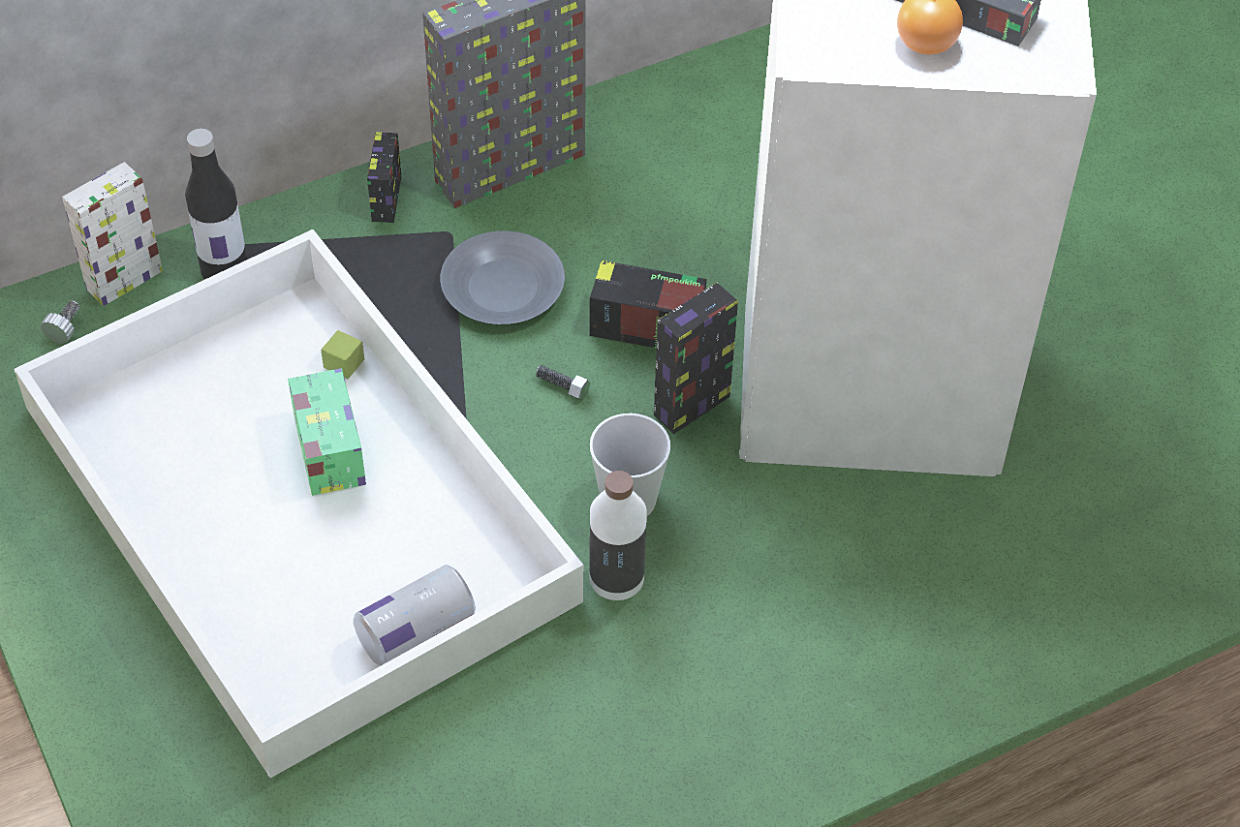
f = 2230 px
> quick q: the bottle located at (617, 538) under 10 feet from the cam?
Yes
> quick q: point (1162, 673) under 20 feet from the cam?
Yes
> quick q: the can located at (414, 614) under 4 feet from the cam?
No
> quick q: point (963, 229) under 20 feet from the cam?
Yes
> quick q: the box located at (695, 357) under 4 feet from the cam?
No
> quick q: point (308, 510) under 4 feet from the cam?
No
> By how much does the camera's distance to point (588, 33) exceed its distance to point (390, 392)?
1.7 feet
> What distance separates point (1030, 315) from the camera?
7.9 feet
